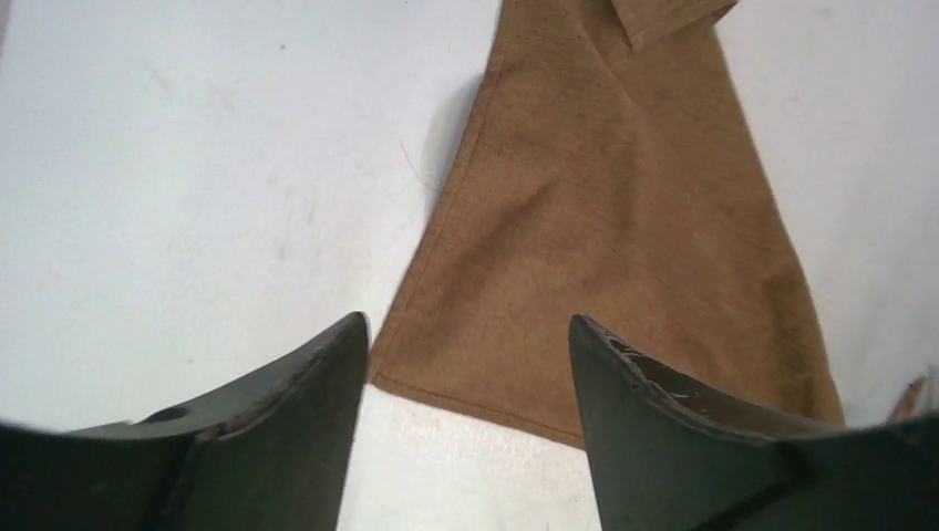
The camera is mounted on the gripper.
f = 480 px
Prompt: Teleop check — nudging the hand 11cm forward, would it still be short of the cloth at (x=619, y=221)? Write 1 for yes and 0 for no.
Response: 1

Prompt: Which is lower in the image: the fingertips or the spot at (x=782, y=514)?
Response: the spot at (x=782, y=514)

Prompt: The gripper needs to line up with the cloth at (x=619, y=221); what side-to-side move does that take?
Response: right 11.1cm

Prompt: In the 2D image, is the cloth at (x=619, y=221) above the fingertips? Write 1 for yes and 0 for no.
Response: 1

